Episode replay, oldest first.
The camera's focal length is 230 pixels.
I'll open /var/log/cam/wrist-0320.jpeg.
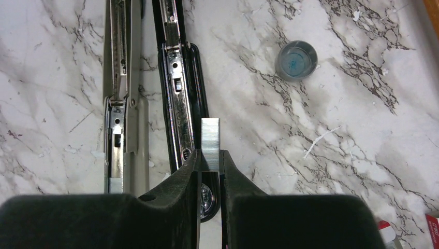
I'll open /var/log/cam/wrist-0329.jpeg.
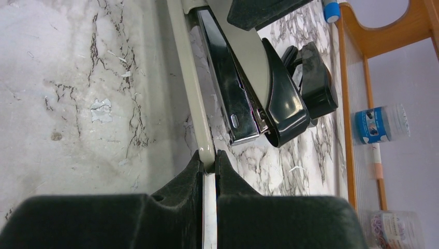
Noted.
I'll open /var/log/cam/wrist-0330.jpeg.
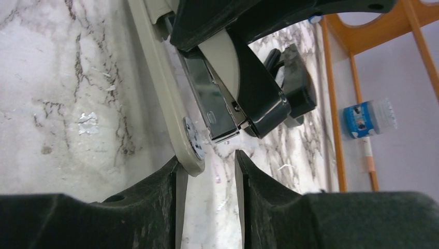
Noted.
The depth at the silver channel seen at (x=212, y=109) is 13.3 centimetres.
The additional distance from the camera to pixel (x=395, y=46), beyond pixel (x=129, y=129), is 39.8 centimetres.
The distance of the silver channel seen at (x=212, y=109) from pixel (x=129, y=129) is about 6.2 centimetres.
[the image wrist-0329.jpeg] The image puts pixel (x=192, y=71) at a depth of 12.9 centimetres.
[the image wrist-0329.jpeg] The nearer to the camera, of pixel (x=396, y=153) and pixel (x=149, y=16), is pixel (x=149, y=16).
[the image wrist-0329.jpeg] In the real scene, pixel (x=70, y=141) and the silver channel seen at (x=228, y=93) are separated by 8.9 centimetres, point to point.
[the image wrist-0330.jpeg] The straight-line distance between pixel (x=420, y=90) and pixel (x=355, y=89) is 12.9 centimetres.
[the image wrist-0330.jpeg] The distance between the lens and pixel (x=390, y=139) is 51.8 centimetres.
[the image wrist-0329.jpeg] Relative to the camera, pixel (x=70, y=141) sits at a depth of 11.4 centimetres.
